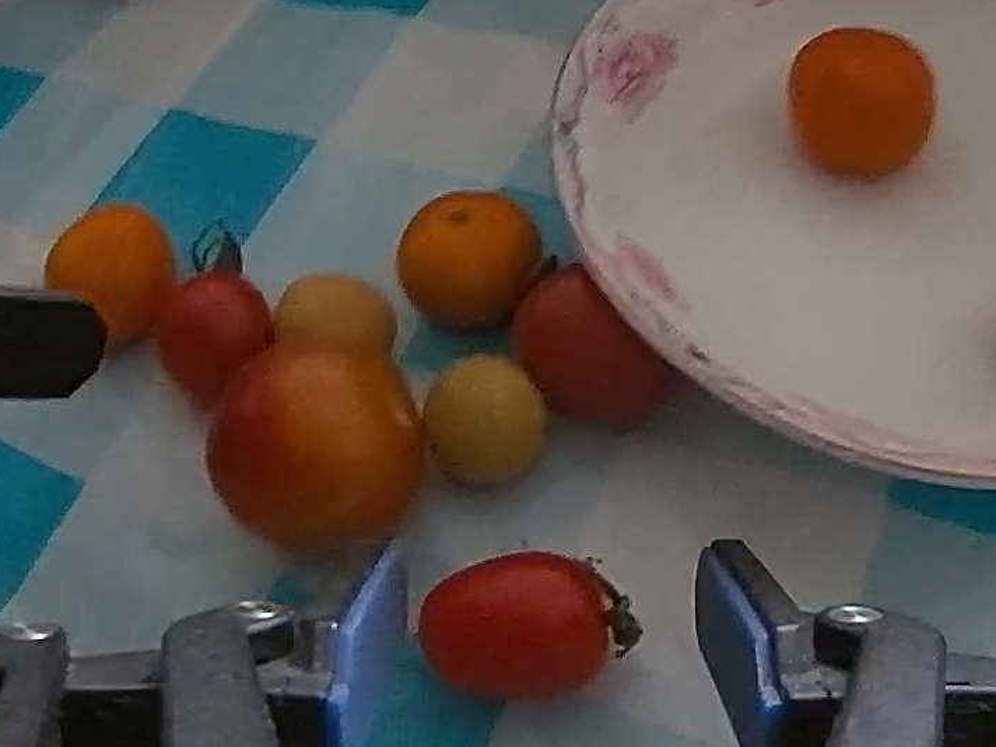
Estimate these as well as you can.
If the large red-orange tomato at pixel (314,449) were turned to face the red oval tomato at pixel (522,624), would it be facing to the right or left in the photo?
[A] right [B] left
[A] right
If the robot turned its wrist camera as little as possible so that the white floral plate at pixel (681,218) ended up dead centre, would it turn right or left?
[A] right [B] left
[A] right
In the image, which direction should the large red-orange tomato at pixel (314,449) be nudged to increase its distance from the orange fruit at pixel (859,101), left or right?
[A] right [B] left
[B] left
If things can only be pushed leftward in the camera's view, which of the orange fruit at pixel (859,101) or the red oval tomato at pixel (522,624) should be pushed to widen the gap between them?
[A] the red oval tomato [B] the orange fruit
[A] the red oval tomato
Suppose the picture is drawn on a screen starting at its bottom row. Which shows up first, the orange fruit at pixel (859,101) or the red oval tomato at pixel (522,624)?
[A] the red oval tomato [B] the orange fruit
[A] the red oval tomato
